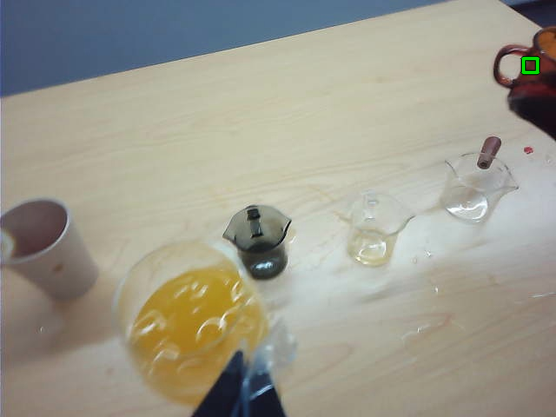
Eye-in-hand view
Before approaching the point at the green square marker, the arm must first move 21 centimeters to the right and 3 centimeters up.
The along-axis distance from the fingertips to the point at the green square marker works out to 28 centimeters.
